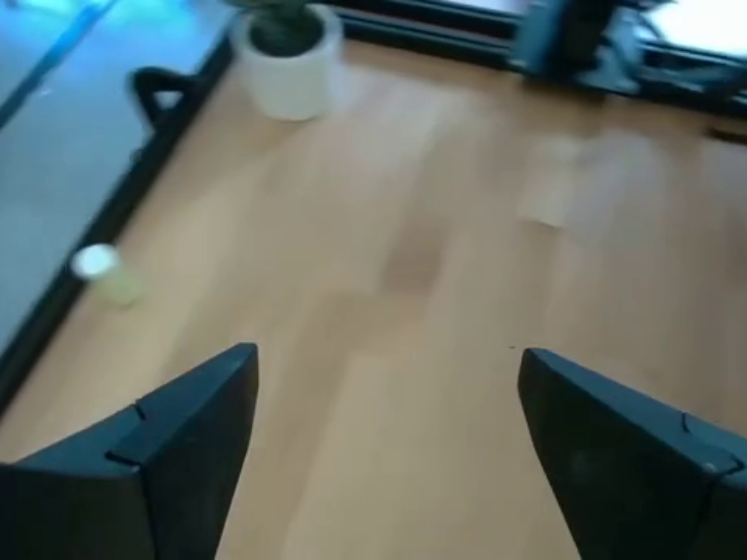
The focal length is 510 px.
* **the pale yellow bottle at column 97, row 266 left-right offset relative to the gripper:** 20.0 cm left
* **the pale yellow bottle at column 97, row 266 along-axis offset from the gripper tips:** 26.6 cm
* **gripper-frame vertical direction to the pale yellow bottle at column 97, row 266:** down
